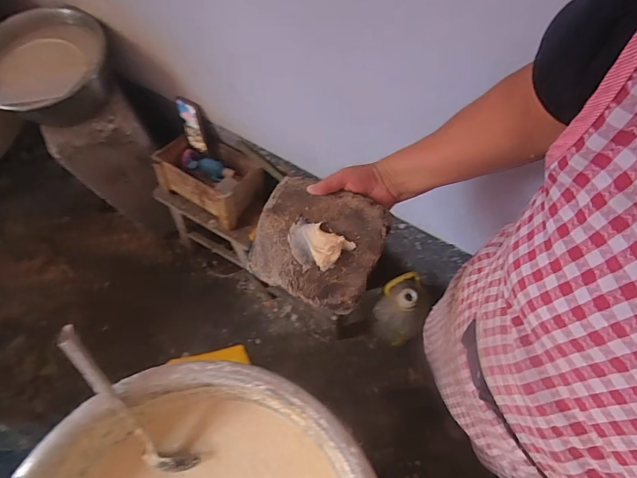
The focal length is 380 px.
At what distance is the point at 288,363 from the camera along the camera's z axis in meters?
1.264

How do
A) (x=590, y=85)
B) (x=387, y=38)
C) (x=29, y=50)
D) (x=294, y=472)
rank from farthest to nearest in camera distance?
1. (x=29, y=50)
2. (x=294, y=472)
3. (x=387, y=38)
4. (x=590, y=85)

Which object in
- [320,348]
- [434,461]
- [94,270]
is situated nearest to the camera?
[434,461]

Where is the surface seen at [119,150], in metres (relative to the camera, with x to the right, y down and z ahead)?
(-0.509, -0.227, 0.983)

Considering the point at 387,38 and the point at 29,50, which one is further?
the point at 29,50

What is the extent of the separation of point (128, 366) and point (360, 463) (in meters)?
1.038

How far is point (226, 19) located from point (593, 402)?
2.397 feet

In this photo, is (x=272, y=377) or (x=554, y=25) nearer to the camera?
(x=554, y=25)

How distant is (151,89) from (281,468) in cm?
99.1

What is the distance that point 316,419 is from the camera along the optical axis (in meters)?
0.560

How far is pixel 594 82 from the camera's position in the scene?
239 millimetres

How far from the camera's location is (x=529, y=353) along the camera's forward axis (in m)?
0.293

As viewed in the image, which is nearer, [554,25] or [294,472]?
[554,25]

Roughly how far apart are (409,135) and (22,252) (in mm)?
1540

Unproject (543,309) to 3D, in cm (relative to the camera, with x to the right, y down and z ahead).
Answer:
(14.9, 4.6, 25.5)

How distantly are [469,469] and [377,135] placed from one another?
974 millimetres

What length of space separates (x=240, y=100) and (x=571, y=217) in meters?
0.771

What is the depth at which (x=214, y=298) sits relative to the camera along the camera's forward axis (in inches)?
54.01

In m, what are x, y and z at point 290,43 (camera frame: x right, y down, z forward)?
(-0.049, -0.340, 0.670)

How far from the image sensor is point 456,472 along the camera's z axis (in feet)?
3.577

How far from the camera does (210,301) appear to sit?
1.372m

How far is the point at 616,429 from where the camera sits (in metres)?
0.229

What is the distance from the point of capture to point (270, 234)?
516mm
